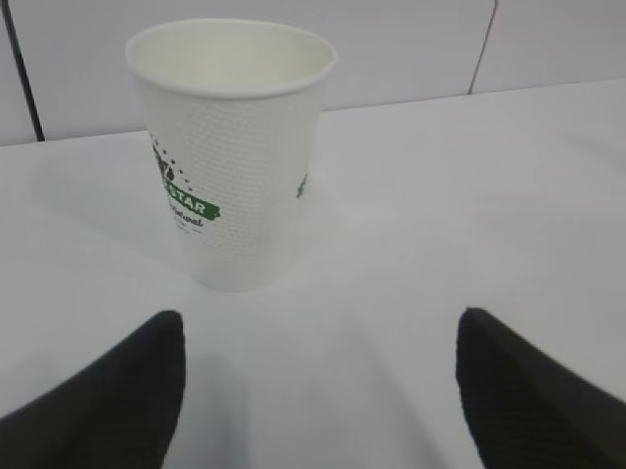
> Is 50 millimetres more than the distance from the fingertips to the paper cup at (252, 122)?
no
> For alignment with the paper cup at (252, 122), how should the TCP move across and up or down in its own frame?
left 26 millimetres; up 42 millimetres
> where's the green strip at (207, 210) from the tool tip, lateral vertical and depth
left 49 millimetres; up 1 millimetre; forward 96 millimetres
